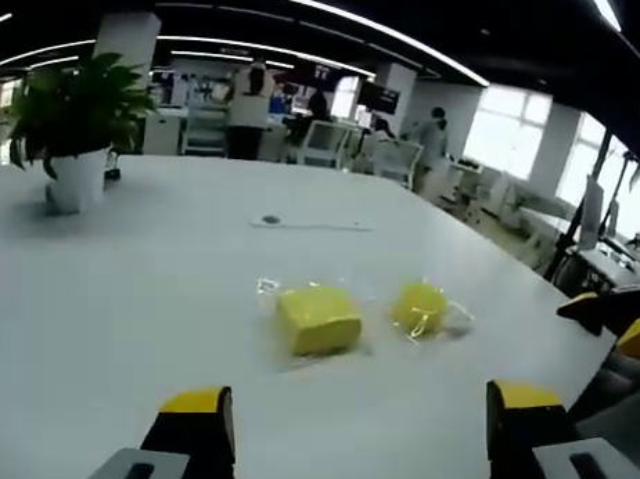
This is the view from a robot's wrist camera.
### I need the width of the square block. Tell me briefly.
About 93 millimetres across.

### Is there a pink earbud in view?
no

